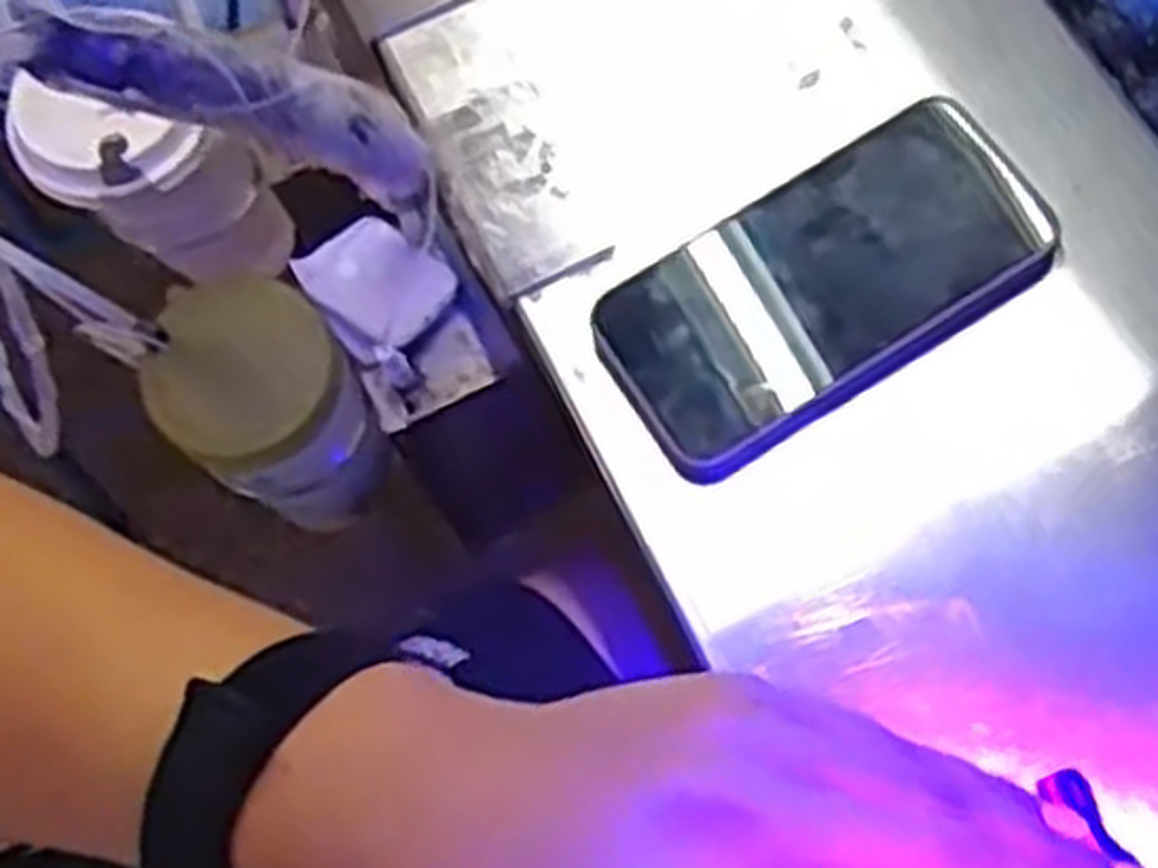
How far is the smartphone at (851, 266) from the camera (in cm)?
52.3
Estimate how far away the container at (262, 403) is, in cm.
60.5
